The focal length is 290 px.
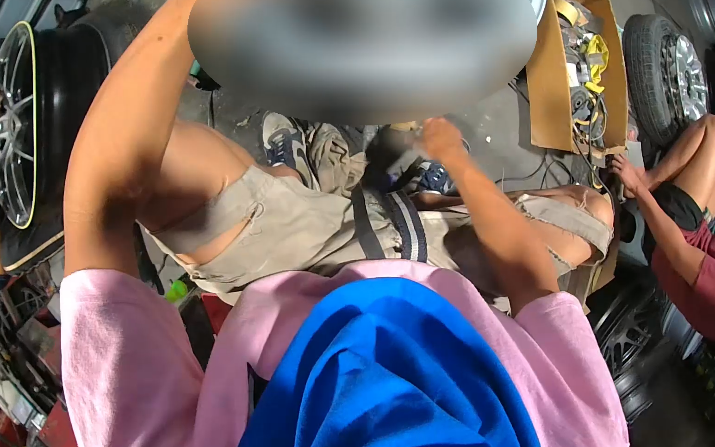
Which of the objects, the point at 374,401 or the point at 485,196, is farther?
the point at 485,196

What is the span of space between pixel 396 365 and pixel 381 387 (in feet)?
0.11

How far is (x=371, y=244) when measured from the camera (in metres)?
0.37

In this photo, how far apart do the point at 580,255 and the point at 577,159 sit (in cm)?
53.4

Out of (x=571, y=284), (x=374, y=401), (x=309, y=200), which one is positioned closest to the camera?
(x=374, y=401)

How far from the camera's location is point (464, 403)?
0.15 m

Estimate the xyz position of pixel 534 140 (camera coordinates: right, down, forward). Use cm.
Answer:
(45.3, -21.1, 60.0)

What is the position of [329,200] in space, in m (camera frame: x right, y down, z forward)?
(-0.044, -0.036, 0.450)

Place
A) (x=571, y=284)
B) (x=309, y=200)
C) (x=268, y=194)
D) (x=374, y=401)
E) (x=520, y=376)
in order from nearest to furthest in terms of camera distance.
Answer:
(x=374, y=401), (x=520, y=376), (x=268, y=194), (x=309, y=200), (x=571, y=284)

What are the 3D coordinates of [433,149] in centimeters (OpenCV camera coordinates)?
(12.8, -12.4, 45.4)

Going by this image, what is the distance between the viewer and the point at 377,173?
28.12 inches

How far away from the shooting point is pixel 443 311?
0.742ft

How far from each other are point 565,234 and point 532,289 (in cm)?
11.8

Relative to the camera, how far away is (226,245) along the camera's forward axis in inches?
10.98

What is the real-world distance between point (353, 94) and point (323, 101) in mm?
71

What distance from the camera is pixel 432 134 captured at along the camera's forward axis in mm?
469

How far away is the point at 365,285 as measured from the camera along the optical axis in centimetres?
25.2

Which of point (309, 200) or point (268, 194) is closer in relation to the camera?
point (268, 194)

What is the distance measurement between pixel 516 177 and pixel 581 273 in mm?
381

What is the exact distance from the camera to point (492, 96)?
0.62 meters

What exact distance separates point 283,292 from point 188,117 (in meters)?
0.60

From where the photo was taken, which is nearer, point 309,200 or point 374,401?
point 374,401

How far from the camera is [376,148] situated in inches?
27.38
